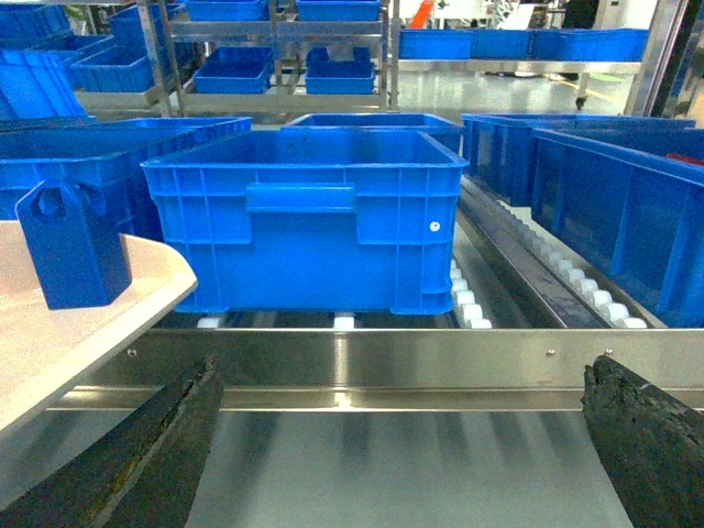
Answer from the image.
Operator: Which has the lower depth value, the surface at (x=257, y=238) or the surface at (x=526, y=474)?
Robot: When the surface at (x=257, y=238) and the surface at (x=526, y=474) are compared by distance to the camera, the closer is the surface at (x=257, y=238).
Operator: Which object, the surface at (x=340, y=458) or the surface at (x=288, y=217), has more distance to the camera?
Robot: Between the surface at (x=340, y=458) and the surface at (x=288, y=217), the object deeper in the scene is the surface at (x=340, y=458).
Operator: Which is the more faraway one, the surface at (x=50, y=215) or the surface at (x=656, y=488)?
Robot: In terms of distance to the camera, between the surface at (x=50, y=215) and the surface at (x=656, y=488) the larger belongs to the surface at (x=50, y=215).
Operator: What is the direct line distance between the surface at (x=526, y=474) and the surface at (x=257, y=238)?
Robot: The segment joining the surface at (x=526, y=474) and the surface at (x=257, y=238) has a length of 22.9 in.
